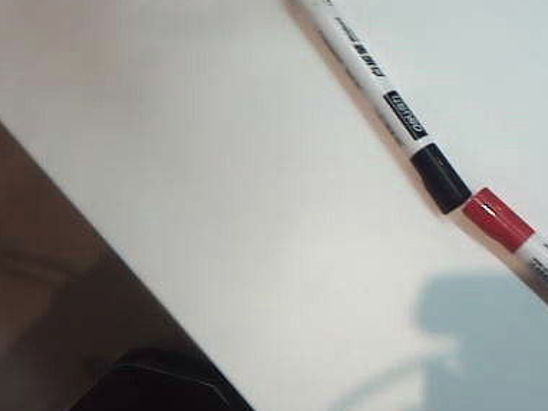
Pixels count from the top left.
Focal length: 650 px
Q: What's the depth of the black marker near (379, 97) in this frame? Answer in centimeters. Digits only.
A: 32.3
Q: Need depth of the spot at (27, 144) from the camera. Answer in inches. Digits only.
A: 14.6
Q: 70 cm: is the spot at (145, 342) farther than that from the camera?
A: yep
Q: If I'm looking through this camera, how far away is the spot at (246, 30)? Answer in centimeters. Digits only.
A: 35.3
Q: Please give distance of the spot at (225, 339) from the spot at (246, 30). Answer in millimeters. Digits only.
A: 162
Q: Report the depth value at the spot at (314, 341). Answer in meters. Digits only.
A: 0.314
